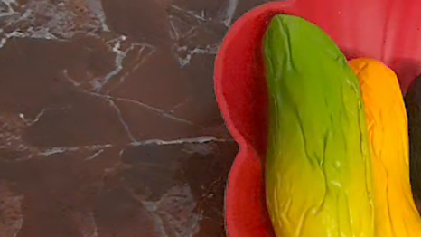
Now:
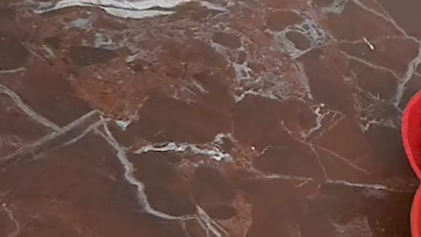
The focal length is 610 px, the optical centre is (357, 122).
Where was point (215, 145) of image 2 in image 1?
out of view
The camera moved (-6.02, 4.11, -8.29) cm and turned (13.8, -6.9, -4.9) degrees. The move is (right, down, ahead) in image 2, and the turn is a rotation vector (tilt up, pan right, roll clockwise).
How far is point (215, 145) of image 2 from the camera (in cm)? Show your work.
In image 1: out of view, so can't triangulate
Depth: about 37.5 cm
